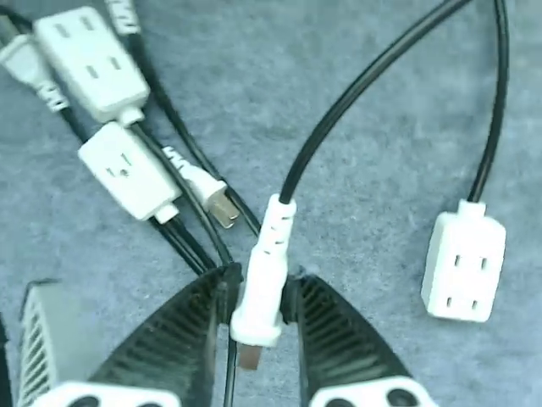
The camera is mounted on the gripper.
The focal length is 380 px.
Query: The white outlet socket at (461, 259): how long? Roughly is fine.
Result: 57 millimetres
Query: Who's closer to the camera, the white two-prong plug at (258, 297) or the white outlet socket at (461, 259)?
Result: The white two-prong plug
